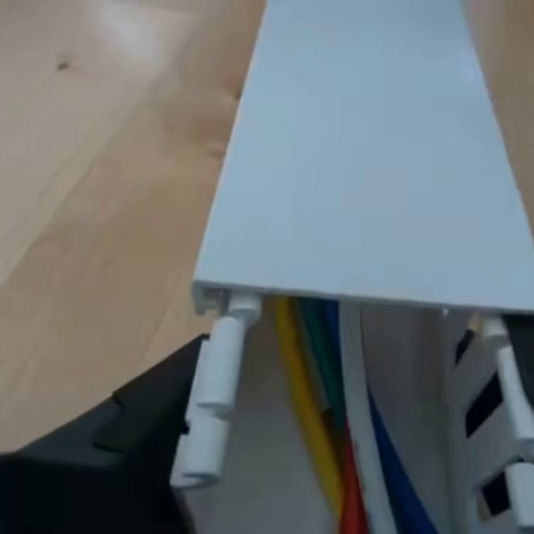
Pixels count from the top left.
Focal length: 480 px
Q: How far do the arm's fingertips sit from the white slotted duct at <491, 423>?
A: 4.1 cm
